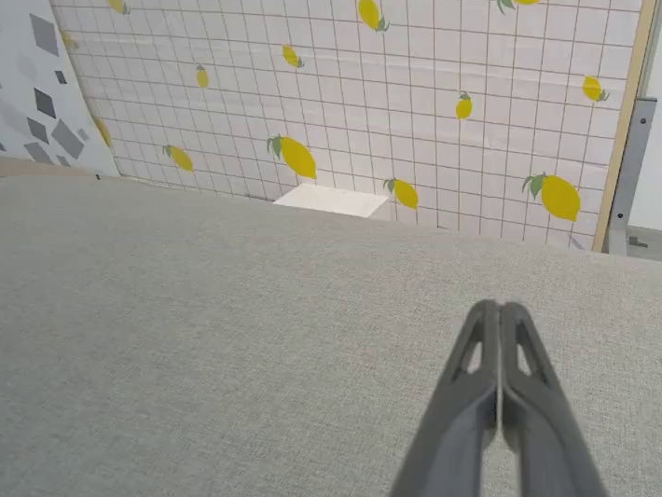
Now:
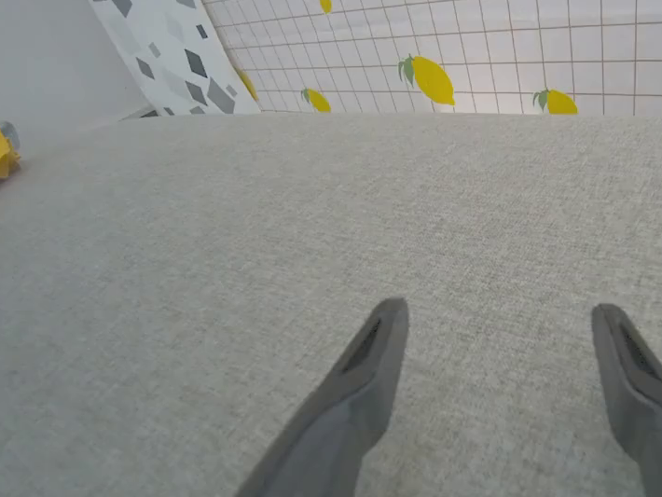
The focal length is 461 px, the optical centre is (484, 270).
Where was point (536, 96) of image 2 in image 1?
[386, 182]
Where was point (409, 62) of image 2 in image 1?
[278, 140]
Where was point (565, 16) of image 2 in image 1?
[409, 130]
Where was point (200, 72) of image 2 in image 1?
[48, 112]
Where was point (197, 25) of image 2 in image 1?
[56, 71]
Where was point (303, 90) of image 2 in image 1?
[165, 146]
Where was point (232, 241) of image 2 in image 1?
[195, 289]
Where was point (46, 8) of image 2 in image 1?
out of view
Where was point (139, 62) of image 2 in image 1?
out of view
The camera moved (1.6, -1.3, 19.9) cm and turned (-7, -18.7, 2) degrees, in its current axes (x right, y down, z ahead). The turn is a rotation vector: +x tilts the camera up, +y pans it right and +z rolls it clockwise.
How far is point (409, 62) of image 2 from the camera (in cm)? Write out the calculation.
In image 1: (278, 140)
Lens distortion: small
With the camera's turn undone = (278, 140) rotated by (7, 18.7, -2) degrees = (431, 95)
Shift in y = 95 - 62 = 33 px
Pixels from centre = 95 - 270 = -175 px
Depth = (focal length * move down - pixels from centre * move ahead) / shift = (461 * (-1.3) - (-175) * 19.9) / 33 = (-599.3 - (-3482.5)) / 33 = 2883.2 / 33 = 87.4 cm
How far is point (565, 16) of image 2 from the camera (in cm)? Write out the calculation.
In image 1: (409, 130)
Lens distortion: small
With the camera's turn undone = (409, 130) rotated by (7, 18.7, -2) degrees = (555, 66)
Shift in y = 66 - 16 = 50 px
Pixels from centre = 66 - 270 = -204 px
Depth = (focal length * move down - pixels from centre * move ahead) / shift = (461 * (-1.3) - (-204) * 19.9) / 50 = (-599.3 - (-4059.6)) / 50 = 3460.3 / 50 = 69.2 cm
